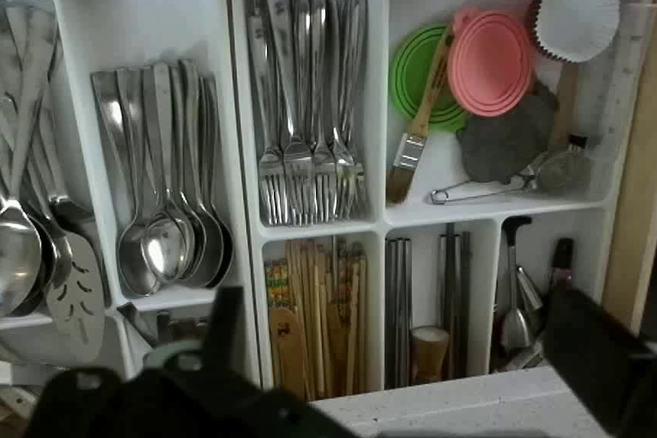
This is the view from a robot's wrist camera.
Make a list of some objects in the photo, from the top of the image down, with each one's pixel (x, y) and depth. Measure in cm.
- green silicone lid: [410, 65]; 51.8 cm
- pink silicone lid: [489, 70]; 51.7 cm
- silver spoon: [180, 95]; 47.6 cm
- silver spoon: [210, 140]; 50.0 cm
- wooden pastry brush: [410, 149]; 54.3 cm
- silver spoon: [167, 246]; 51.1 cm
- silver spoon: [210, 253]; 52.4 cm

